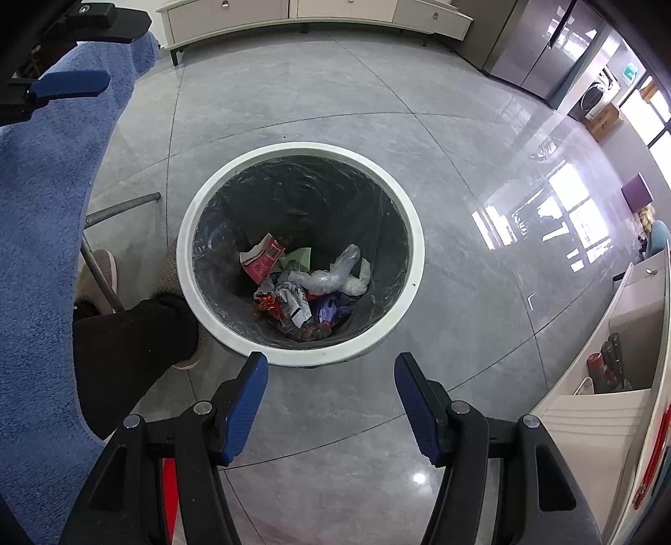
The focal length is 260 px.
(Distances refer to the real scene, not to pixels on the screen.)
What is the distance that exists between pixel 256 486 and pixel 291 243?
46.3 cm

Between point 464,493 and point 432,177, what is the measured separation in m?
0.717

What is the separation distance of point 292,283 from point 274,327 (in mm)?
73

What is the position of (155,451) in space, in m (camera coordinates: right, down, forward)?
(-0.058, 0.052, 0.057)

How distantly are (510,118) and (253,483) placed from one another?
171.0cm

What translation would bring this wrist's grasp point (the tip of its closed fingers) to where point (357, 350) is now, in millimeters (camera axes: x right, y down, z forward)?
(20, 11, 76)

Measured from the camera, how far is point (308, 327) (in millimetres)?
340

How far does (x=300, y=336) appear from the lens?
1.107 ft

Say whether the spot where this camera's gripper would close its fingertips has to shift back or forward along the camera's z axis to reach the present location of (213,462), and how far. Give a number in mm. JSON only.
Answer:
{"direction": "back", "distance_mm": 72}

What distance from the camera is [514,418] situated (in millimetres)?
459

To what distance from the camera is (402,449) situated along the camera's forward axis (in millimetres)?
423

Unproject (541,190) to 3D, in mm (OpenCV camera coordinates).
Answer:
(823, -401, 701)

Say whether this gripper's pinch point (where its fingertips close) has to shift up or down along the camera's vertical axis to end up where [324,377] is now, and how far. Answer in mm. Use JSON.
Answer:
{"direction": "down", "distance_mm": 118}

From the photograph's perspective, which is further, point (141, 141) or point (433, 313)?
point (141, 141)

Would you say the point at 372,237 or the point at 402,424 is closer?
the point at 372,237

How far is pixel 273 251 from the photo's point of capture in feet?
1.265

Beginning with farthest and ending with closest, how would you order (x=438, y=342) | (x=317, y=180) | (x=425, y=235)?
(x=425, y=235)
(x=438, y=342)
(x=317, y=180)

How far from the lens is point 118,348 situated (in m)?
0.194

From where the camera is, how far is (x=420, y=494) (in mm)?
396

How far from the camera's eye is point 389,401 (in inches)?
17.66

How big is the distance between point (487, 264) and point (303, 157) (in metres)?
0.520

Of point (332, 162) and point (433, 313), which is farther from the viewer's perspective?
point (433, 313)

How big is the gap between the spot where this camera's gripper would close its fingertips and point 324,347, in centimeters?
7.5

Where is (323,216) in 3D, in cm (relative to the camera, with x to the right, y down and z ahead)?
(-1.2, -11.2, 37.0)

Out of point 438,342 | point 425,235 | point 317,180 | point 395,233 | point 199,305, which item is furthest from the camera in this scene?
point 425,235

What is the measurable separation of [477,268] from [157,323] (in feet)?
2.135

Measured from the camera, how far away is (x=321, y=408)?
0.433m
